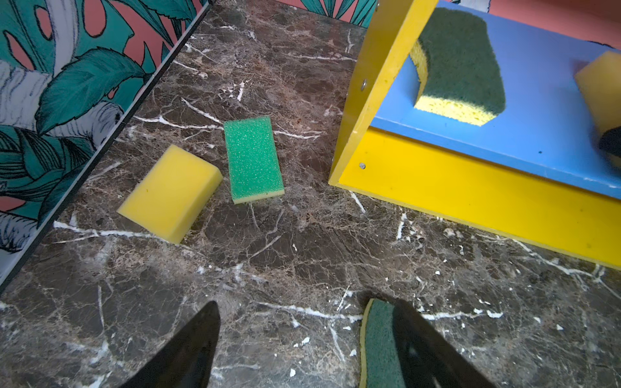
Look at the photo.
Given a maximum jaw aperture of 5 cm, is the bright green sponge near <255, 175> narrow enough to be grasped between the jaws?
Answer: No
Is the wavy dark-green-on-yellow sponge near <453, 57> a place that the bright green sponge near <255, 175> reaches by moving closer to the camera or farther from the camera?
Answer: Closer
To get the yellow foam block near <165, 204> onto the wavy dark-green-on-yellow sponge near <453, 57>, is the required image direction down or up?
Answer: Up
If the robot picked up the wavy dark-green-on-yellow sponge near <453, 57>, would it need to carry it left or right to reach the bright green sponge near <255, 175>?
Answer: Left
